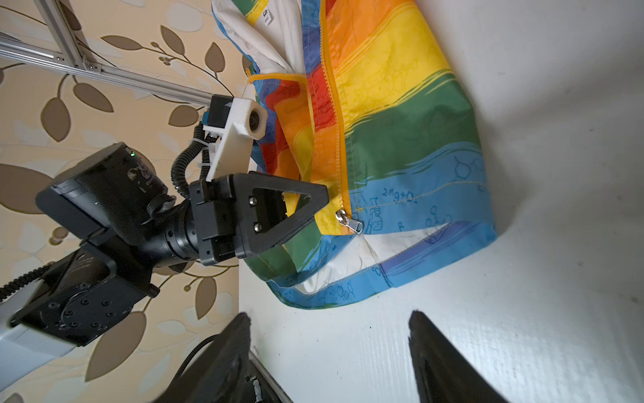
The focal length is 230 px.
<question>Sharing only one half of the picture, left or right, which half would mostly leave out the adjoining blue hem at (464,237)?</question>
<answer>left</answer>
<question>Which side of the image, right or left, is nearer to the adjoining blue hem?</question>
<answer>right</answer>
